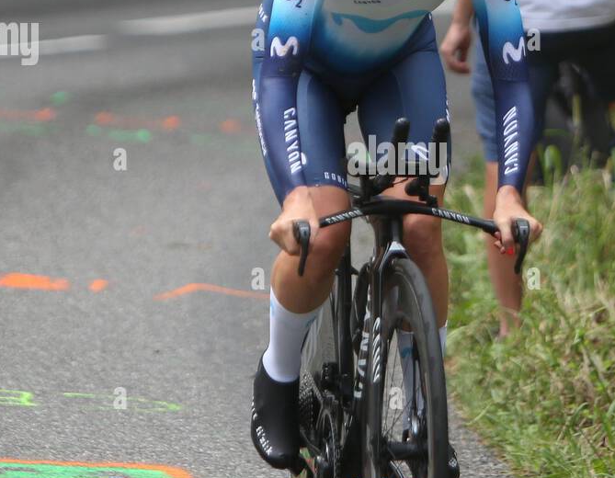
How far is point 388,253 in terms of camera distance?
29.8 feet

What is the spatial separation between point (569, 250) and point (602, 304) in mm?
1264

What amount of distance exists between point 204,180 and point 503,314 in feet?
21.0

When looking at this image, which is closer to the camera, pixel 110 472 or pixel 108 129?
pixel 110 472

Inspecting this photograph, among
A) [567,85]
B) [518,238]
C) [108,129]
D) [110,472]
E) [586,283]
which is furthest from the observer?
[108,129]

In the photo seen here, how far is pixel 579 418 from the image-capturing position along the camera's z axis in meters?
11.9

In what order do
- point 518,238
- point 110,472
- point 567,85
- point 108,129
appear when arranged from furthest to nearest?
point 108,129 > point 567,85 > point 110,472 > point 518,238

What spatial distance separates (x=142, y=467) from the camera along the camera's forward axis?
1153cm

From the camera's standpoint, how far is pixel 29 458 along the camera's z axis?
11634 millimetres

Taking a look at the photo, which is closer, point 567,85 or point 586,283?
point 586,283

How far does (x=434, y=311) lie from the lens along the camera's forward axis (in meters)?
8.65

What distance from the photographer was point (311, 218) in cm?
889

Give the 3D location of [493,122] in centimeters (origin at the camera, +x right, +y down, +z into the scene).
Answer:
(69, -43, 1356)

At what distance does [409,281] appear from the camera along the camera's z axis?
8764 millimetres

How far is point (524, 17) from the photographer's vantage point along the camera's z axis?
14.2 m

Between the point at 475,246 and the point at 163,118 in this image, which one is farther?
the point at 163,118

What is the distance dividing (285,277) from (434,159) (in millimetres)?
576

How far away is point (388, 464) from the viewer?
9082mm

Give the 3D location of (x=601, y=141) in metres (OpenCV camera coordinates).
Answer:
(1.39, -0.46, 17.26)

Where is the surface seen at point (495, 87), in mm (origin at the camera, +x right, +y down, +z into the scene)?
(499, -402, 9706)

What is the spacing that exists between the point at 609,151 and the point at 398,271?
8406mm

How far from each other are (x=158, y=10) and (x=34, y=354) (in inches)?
706

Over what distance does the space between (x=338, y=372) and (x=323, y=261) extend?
0.44 m
